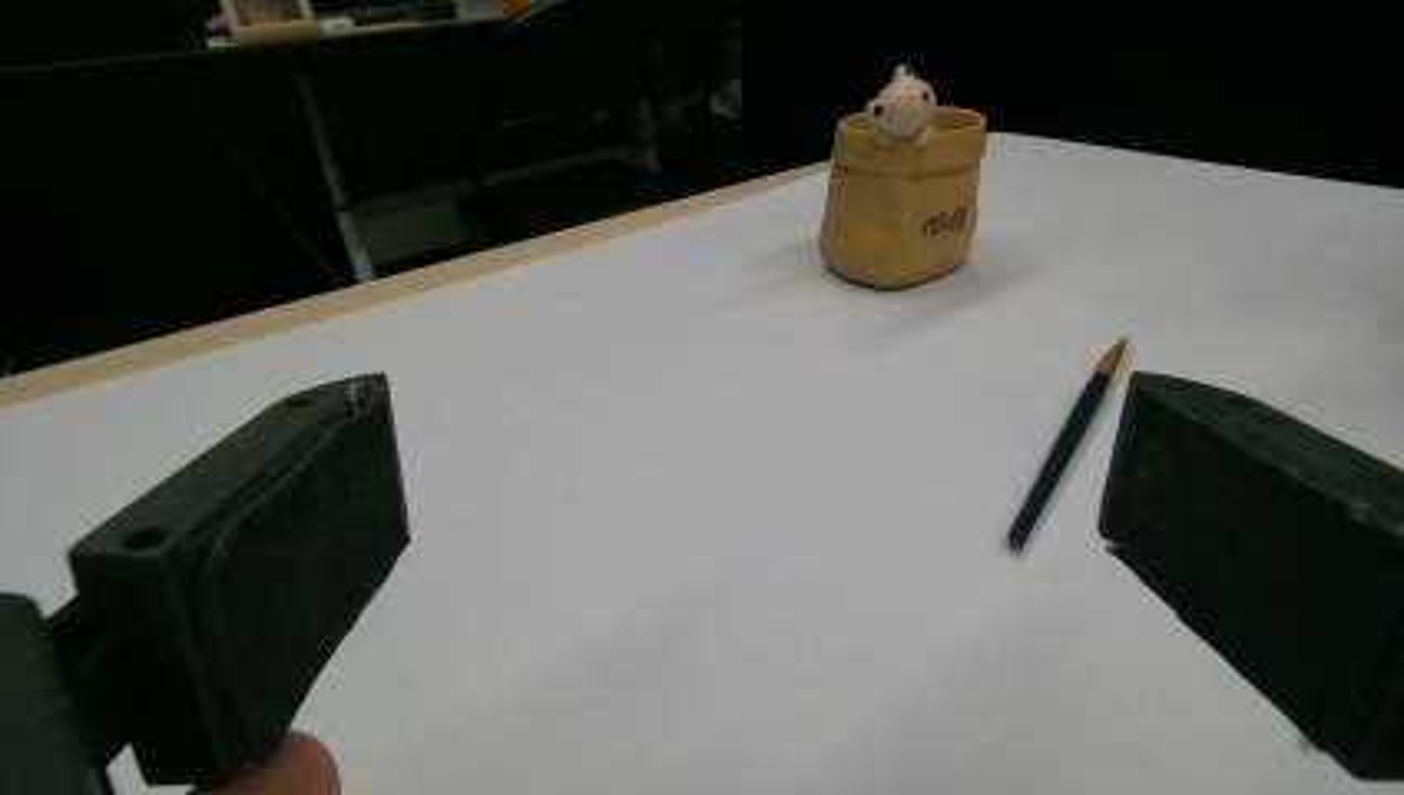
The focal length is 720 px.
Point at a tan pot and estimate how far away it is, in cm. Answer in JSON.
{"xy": [905, 187], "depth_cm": 35.2}
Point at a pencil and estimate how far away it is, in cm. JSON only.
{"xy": [1091, 402], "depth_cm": 26.9}
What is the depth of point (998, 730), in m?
0.168
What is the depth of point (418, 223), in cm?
162.4
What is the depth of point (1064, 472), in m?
0.245
